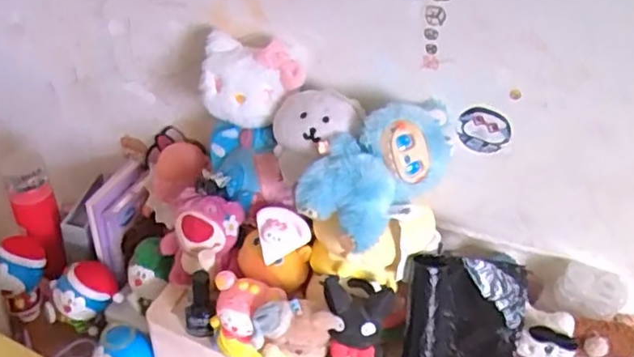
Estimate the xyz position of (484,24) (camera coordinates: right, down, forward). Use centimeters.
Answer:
(13.7, -12.6, 52.6)

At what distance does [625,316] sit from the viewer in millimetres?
622

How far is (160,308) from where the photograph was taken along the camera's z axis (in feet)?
2.197

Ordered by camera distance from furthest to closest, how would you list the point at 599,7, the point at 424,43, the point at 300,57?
the point at 300,57 > the point at 424,43 > the point at 599,7

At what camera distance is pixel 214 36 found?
627 millimetres

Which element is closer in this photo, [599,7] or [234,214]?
[599,7]

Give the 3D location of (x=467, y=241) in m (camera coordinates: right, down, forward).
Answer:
(0.160, 0.067, 0.680)

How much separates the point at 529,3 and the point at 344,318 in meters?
0.300

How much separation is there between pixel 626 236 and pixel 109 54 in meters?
0.577

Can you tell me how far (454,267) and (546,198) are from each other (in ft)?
0.397

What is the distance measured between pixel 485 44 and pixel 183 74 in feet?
1.100

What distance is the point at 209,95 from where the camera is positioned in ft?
2.035

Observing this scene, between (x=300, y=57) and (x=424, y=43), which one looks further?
(x=300, y=57)

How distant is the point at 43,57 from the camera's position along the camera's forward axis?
31.06 inches

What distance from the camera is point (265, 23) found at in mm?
613

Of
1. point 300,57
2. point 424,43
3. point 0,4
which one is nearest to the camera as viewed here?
point 424,43

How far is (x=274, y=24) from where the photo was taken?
1.999 feet

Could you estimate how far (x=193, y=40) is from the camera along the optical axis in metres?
0.665

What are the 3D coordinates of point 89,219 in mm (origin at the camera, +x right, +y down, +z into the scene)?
(-273, 49, 751)

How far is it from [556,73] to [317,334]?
299 mm

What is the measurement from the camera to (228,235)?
62.7cm

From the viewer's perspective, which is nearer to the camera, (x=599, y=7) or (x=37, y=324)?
(x=599, y=7)

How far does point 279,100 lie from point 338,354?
0.242 metres
